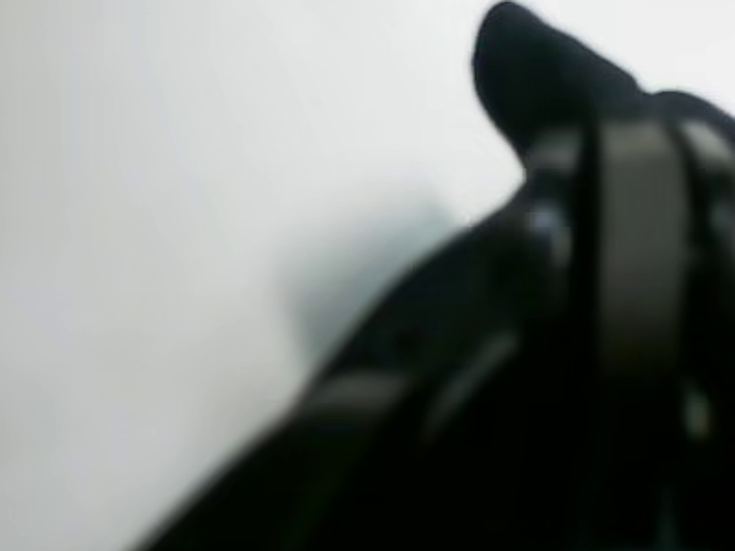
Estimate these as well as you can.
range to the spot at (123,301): 7.5 inches
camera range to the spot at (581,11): 7.9 inches
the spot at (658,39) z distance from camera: 7.7 inches
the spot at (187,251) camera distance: 7.6 inches
